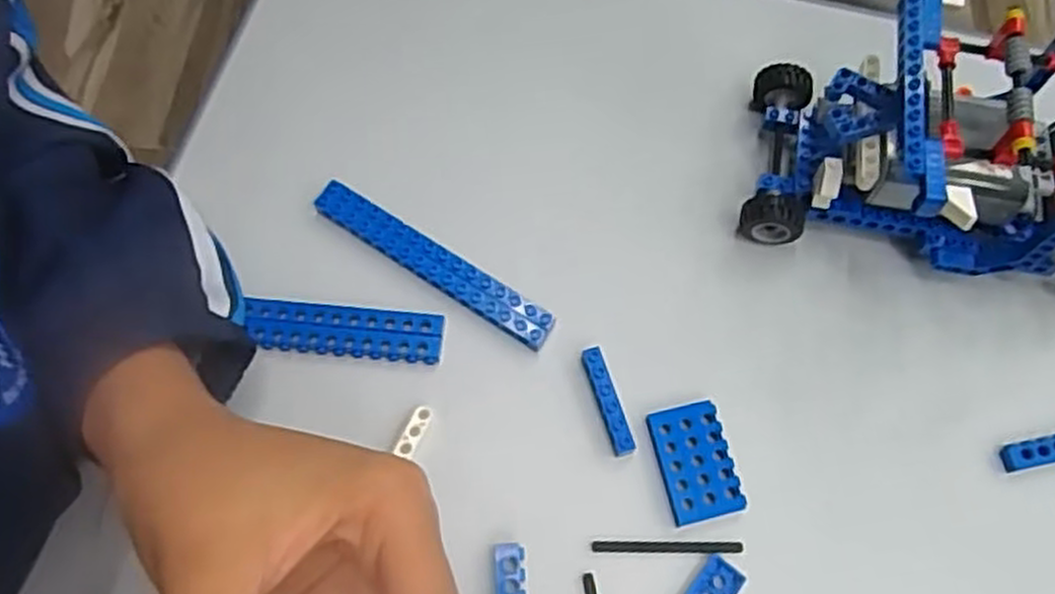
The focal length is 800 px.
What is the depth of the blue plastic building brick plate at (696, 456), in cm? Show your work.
Opposite edges: (679, 405), (712, 521)
Real span ≈ 5.2 cm
Span in the image = √((712 − 679)² + (521 − 405)²) = 121 px
Depth = focal length × real span / span in the image = 800 × 5.2 / 121 = 34.4 cm
